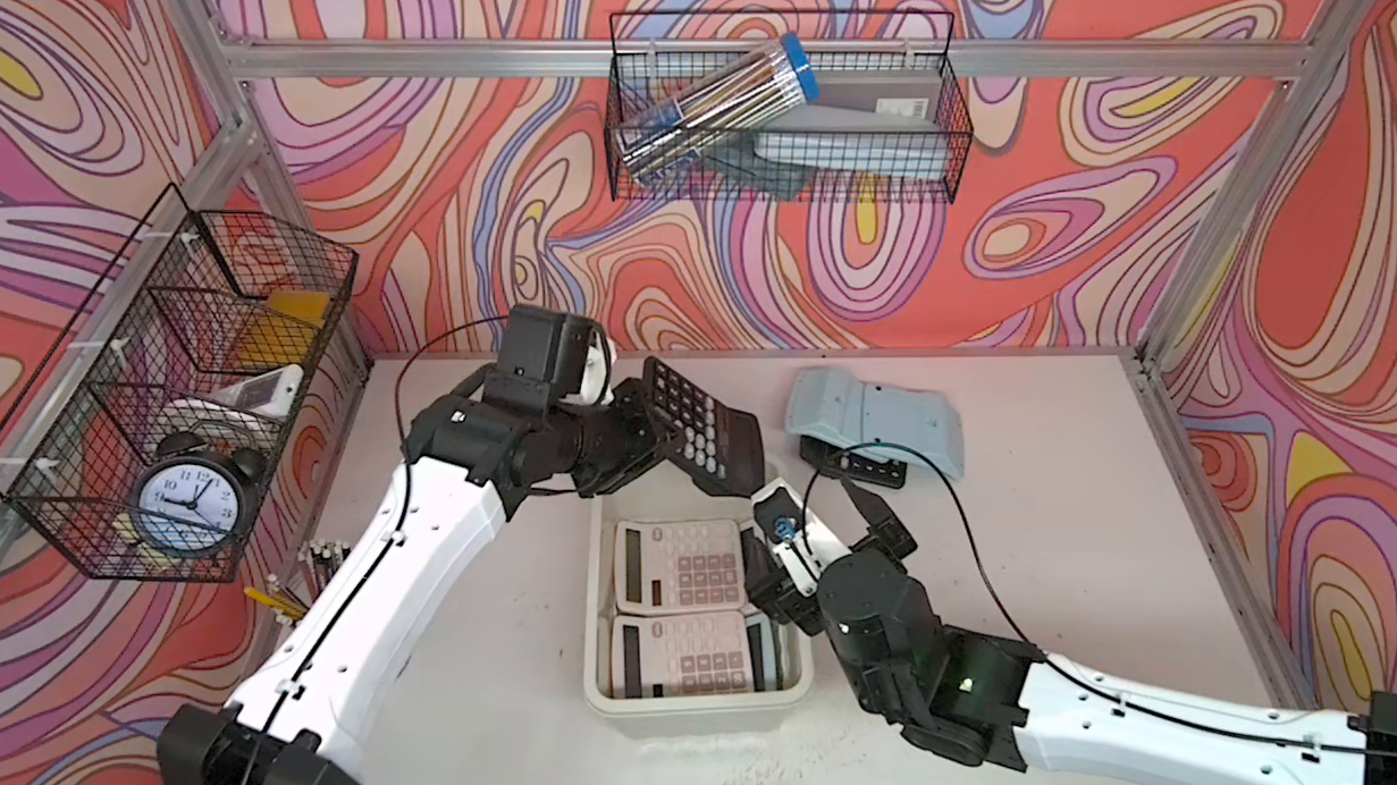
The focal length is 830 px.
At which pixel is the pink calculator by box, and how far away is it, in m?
(654, 656), 0.886 m
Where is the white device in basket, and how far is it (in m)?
(272, 393), 0.741 m
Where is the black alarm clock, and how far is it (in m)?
(193, 500), 0.687 m
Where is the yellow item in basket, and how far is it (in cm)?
(282, 334), 79.6 cm
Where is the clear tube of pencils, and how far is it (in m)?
(752, 92), 0.799 m
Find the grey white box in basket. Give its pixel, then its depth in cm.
(857, 120), 89.9 cm
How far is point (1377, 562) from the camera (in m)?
0.837
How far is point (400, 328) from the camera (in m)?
1.226
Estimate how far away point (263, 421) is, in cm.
72.0
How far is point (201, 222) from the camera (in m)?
0.834
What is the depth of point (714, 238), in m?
1.122
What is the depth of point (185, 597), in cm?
87.2
